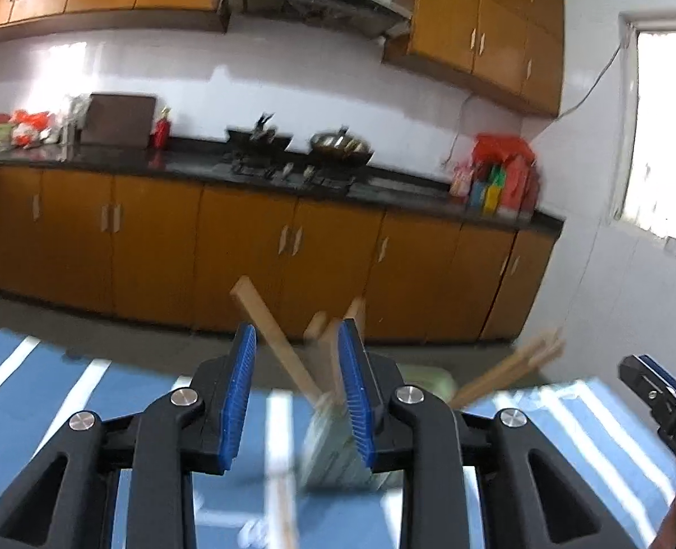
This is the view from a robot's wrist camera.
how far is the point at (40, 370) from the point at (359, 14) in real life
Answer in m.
1.720 m
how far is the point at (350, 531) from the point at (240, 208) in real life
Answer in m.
1.214 m
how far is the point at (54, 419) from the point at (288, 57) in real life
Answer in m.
1.875 m
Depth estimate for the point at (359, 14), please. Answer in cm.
127.1 cm
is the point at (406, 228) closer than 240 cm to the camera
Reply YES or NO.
YES
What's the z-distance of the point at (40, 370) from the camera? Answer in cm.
33.2 cm
